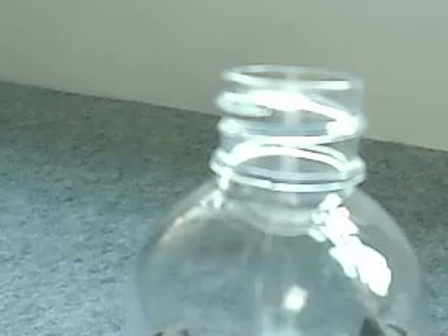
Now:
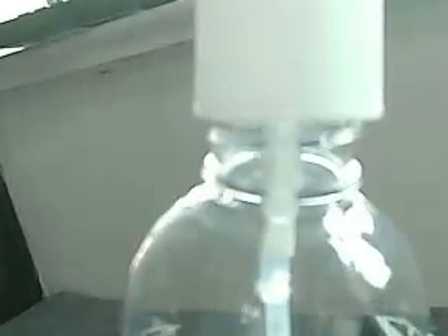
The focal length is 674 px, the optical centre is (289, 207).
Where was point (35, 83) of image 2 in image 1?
out of view
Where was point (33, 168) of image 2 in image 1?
out of view
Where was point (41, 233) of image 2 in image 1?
out of view
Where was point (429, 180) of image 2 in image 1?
out of view
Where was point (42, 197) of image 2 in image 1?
out of view
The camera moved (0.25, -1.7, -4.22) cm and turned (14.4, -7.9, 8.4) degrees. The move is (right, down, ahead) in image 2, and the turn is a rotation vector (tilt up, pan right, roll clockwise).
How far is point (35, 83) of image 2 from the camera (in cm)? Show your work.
In image 1: out of view, so can't triangulate
Estimated depth ≈ 67.3 cm
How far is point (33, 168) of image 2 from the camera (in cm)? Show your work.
In image 1: out of view, so can't triangulate
Estimated depth ≈ 73.2 cm
